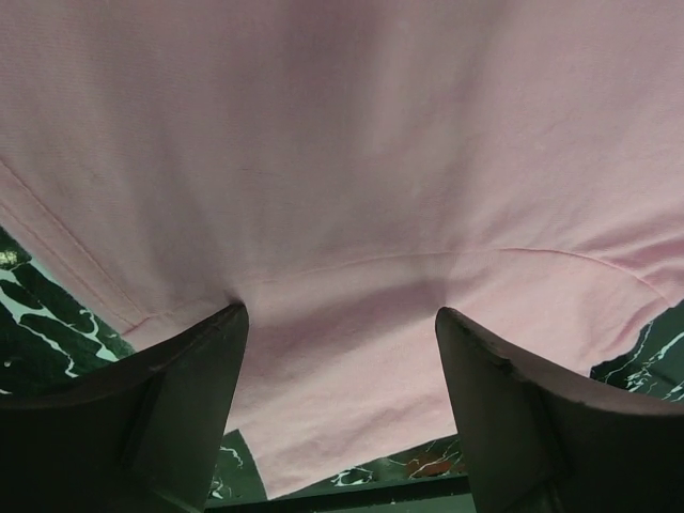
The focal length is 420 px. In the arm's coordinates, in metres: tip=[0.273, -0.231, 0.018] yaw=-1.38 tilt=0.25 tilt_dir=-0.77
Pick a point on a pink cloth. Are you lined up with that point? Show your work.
Pink cloth: pixel (342, 160)
Where the gripper would land: (336, 309)
Error right in the image: about 0.002 m
Error up in the image: about 0.059 m
Image right, in the arm's axes = (cos(yaw), sin(yaw)) = (cos(-1.38), sin(-1.38)) = (0.190, -0.982)
Image up, in the arm's axes = (-sin(yaw), cos(yaw)) = (0.982, 0.190)
Move = error right * image right + error up * image up = 0.002 * (0.190, -0.982) + 0.059 * (0.982, 0.190) = (0.058, 0.009) m
Target = tip + move = (0.273, -0.231) + (0.058, 0.009) = (0.331, -0.222) m
Length of the move = sqrt(0.058^2 + 0.009^2) = 0.059 m
Lined up (within 0.02 m)? 0.059 >= 0.02, so no
